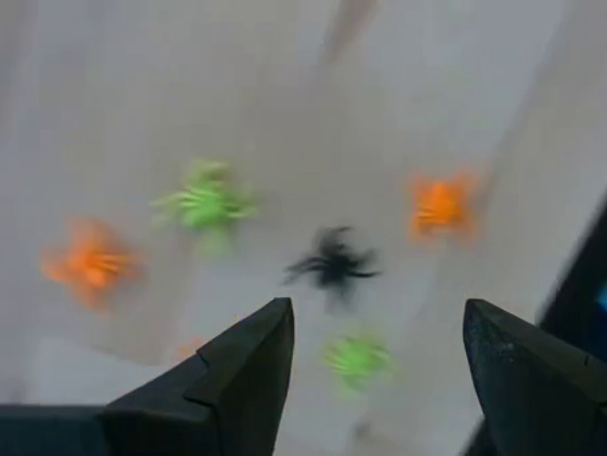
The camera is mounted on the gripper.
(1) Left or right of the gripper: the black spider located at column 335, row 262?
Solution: In this image, the black spider located at column 335, row 262 sits on the gripper's left.
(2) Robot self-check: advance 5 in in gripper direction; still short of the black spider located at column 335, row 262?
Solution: no
